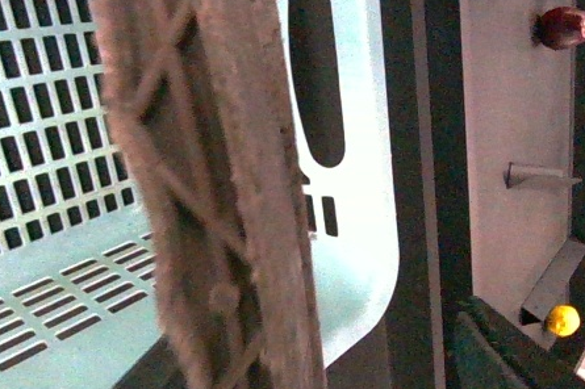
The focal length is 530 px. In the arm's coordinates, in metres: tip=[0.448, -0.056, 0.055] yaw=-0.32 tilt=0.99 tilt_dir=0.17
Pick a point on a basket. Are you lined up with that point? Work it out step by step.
Basket: pixel (12, 249)
Spot straight below the gripper: left of the picture
Error right in the picture ≈ 0.068 m
Error up in the picture ≈ -0.037 m
Picture right, in the arm's axes = (cos(yaw), sin(yaw)) = (cos(-0.32), sin(-0.32)) = (0.949, -0.315)
Picture up, in the arm's axes = (-sin(yaw), cos(yaw)) = (0.315, 0.949)
Move = error right × picture right + error up × picture up = 0.068 × (0.949, -0.315) + (-0.037) × (0.315, 0.949) = (0.053, -0.057) m
New position = tip + move = (0.448, -0.056) + (0.053, -0.057) = (0.501, -0.113) m
Length of the move = √(0.053² + (-0.057)²) = 0.078 m
Lined up (within 0.02 m)? 0.078 ≥ 0.02, so no
